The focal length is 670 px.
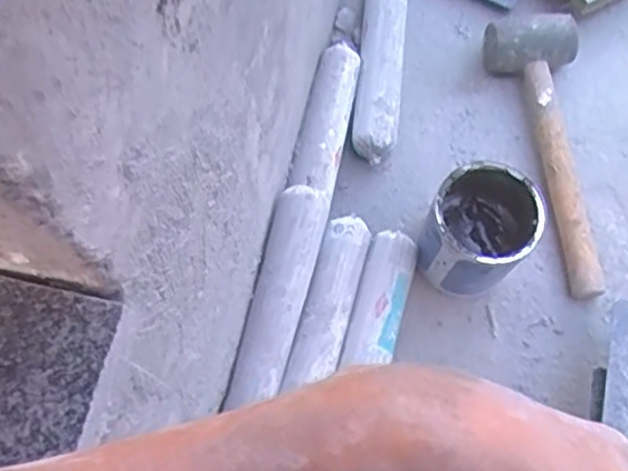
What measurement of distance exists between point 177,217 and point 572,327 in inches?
20.37

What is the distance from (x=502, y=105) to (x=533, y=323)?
269 millimetres

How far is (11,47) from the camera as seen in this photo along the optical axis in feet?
0.55

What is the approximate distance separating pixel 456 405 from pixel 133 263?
0.16 metres

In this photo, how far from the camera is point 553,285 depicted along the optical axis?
2.353ft

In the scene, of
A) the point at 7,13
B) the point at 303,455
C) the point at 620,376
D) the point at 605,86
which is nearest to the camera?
the point at 7,13

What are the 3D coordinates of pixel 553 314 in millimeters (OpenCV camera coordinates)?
(255, 84, 714)

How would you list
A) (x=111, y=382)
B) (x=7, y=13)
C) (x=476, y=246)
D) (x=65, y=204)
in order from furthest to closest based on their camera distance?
1. (x=476, y=246)
2. (x=111, y=382)
3. (x=65, y=204)
4. (x=7, y=13)

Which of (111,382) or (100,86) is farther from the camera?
(111,382)

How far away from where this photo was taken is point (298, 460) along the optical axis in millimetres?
189

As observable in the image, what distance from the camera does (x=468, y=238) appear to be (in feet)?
2.26

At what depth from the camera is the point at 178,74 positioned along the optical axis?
0.972ft

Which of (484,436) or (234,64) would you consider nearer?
(484,436)

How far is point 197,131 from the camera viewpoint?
13.67 inches

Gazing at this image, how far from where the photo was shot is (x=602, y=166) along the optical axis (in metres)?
0.78

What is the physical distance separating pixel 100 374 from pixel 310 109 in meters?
0.52

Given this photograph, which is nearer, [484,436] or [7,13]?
[7,13]

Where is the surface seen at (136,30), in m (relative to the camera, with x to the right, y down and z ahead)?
(-0.065, -0.075, 0.244)

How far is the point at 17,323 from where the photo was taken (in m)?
0.28

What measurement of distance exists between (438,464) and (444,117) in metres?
0.65

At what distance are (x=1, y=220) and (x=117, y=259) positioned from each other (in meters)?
0.06

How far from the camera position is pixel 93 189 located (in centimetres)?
24.1

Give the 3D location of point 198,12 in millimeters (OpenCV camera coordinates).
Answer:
(-52, -101, 302)
